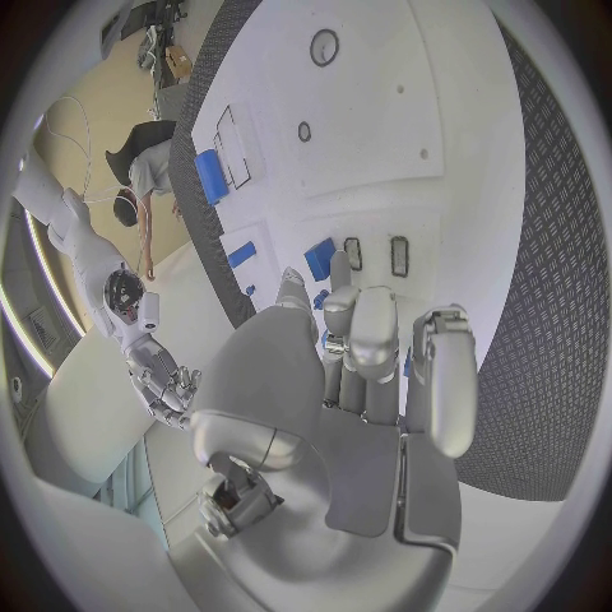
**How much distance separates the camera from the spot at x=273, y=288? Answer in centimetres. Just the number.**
24.3

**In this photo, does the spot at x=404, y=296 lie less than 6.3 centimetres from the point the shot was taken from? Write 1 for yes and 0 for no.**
0

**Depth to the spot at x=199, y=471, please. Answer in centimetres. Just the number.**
68.0

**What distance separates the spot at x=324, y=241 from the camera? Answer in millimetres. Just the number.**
136

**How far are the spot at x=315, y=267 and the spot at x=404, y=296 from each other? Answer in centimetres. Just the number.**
7.1

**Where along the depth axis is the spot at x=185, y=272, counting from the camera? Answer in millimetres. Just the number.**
1147

